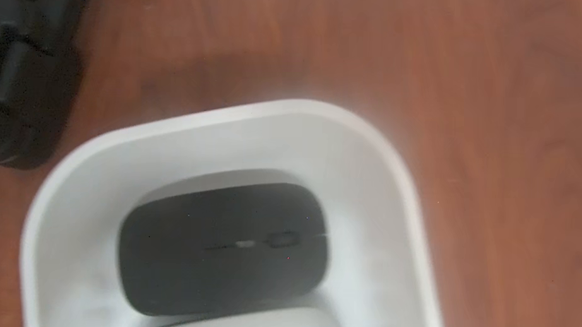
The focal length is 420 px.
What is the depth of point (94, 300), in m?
0.216
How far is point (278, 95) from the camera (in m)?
0.249
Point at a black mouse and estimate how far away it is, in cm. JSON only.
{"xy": [225, 249], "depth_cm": 21.3}
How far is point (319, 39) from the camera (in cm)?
25.2
